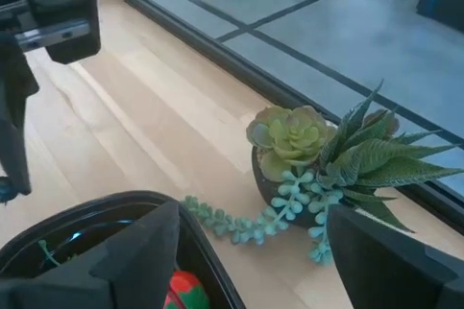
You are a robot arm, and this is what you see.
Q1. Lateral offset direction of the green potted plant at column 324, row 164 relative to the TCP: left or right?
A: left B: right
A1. B

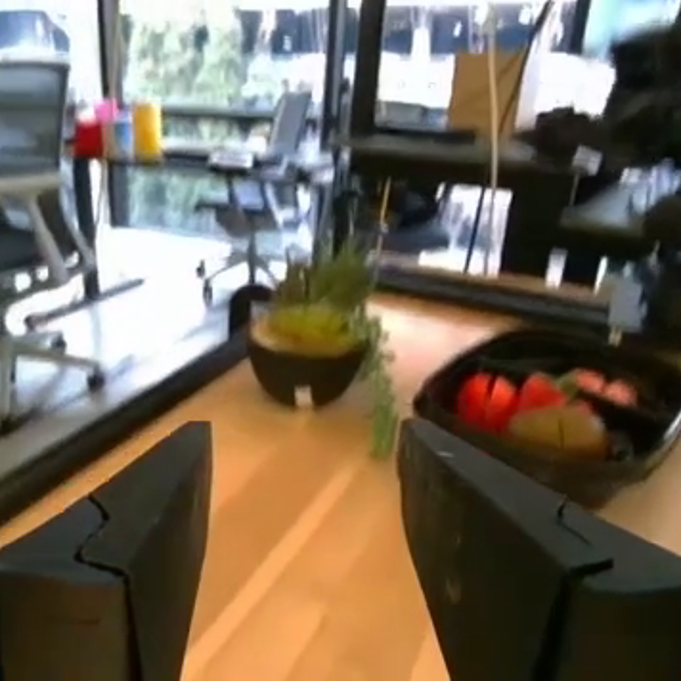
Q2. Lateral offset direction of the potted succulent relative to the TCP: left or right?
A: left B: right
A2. B

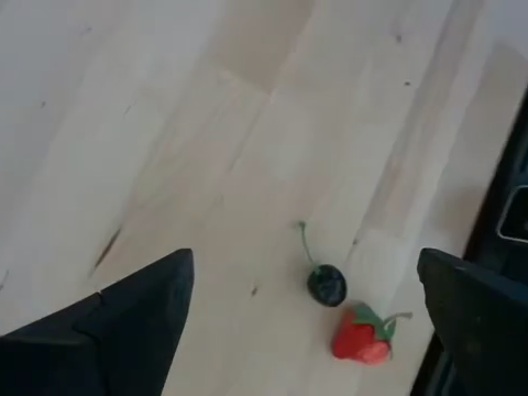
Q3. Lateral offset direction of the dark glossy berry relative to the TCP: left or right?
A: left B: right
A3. B

